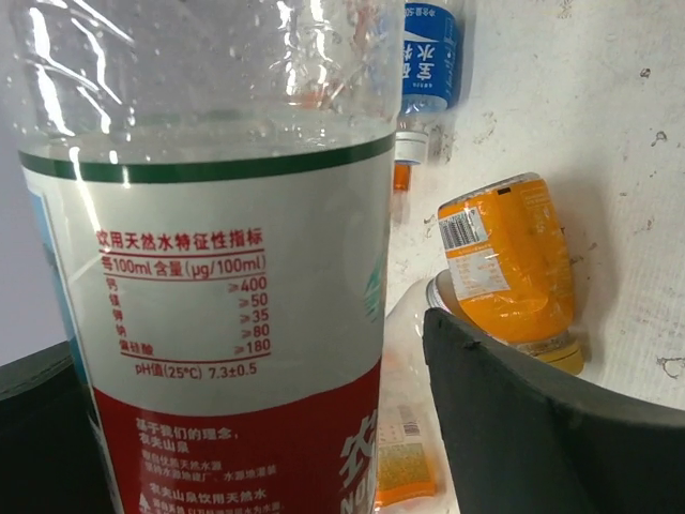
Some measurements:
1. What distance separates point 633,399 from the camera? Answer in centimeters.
Approximately 8.2 centimeters.
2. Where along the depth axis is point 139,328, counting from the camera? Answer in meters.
Approximately 0.063 meters.
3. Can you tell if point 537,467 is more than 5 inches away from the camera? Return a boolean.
False
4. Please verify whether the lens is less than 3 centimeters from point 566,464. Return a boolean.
False
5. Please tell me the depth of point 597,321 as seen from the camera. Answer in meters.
Approximately 0.276 meters.
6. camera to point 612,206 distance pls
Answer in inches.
Approximately 10.7 inches.
